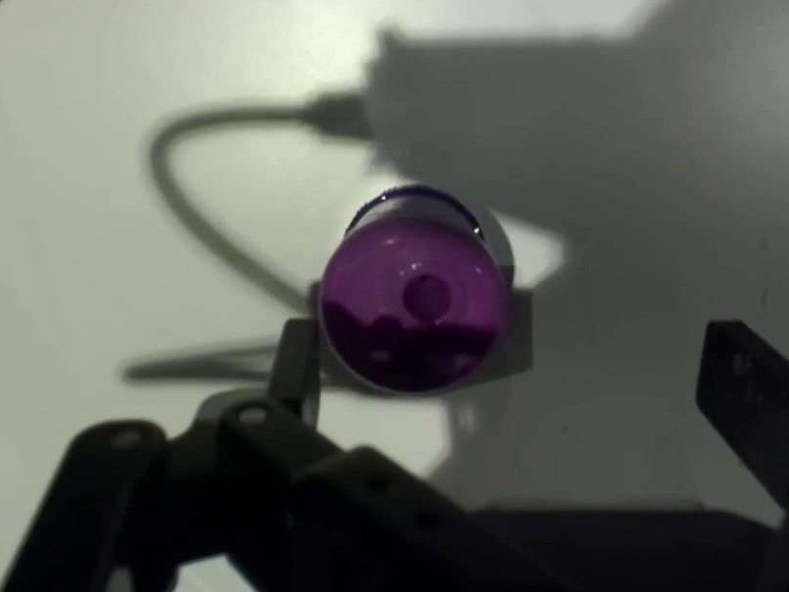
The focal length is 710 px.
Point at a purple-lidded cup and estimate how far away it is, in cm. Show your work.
Pixel: (411, 284)
Opposite edges: (340, 244), (493, 346)
Span in the image = √((493 - 340)² + (346 - 244)²) = 184 px
True span ≈ 4.3 cm
Distance from the camera = focal length · true span / span in the image = 710 · 4.3 / 184 = 16.6 cm
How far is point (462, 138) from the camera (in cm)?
21.5
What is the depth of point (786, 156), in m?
0.21
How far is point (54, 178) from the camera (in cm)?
22.6
